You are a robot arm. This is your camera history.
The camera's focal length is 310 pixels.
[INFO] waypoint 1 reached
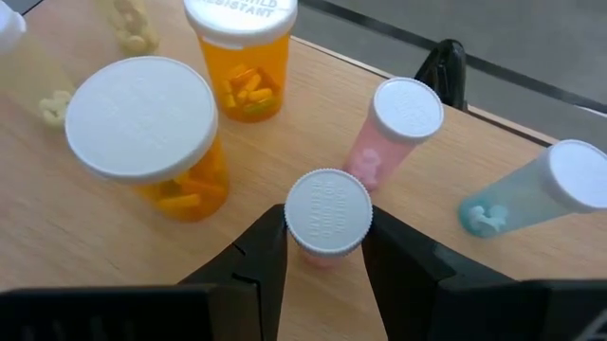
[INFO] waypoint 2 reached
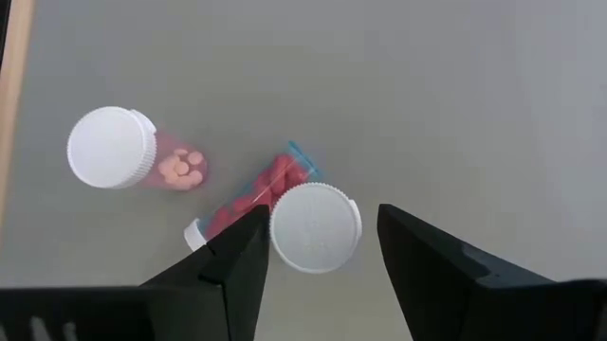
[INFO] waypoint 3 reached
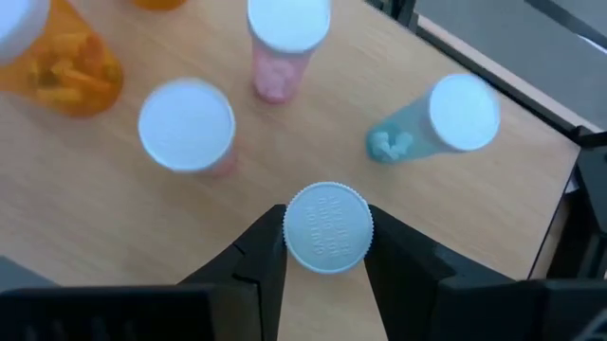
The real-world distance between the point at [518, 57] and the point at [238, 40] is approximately 144.6 cm.
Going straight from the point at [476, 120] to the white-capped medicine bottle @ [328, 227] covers 6.2 cm.
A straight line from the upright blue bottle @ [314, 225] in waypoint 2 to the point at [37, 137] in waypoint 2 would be 16.7 cm long.
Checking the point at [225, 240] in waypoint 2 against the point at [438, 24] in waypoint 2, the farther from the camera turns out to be the point at [438, 24] in waypoint 2.
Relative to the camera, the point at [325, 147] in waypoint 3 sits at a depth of 15.7 cm.
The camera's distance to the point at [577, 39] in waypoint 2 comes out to 14.9 cm.
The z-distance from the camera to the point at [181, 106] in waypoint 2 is 15.9 cm.
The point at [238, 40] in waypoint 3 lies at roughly 15.5 cm from the camera.
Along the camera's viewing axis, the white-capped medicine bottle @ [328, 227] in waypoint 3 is 8.4 cm out.
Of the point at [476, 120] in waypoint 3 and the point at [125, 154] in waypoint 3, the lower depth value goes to the point at [476, 120] in waypoint 3.
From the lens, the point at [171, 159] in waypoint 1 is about 9.0 cm away.
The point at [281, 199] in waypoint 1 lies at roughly 15.8 cm from the camera.
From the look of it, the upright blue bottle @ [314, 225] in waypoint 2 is 8.7 cm from the camera.
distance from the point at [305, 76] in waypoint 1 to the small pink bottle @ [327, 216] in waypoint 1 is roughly 12.2 cm
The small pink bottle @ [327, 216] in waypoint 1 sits 9.2 cm from the camera.
